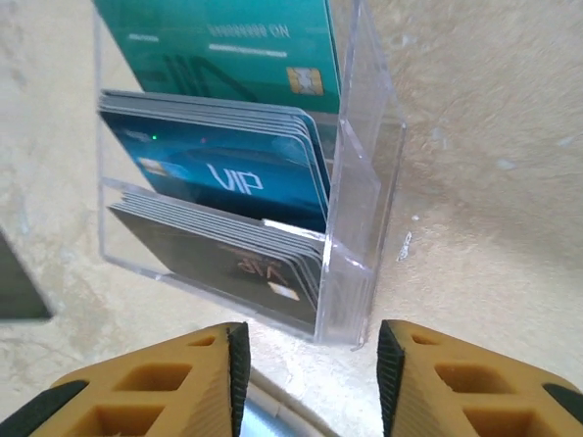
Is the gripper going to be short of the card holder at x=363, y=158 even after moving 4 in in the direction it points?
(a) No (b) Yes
a
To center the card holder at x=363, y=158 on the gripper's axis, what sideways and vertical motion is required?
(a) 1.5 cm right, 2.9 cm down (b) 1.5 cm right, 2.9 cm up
b
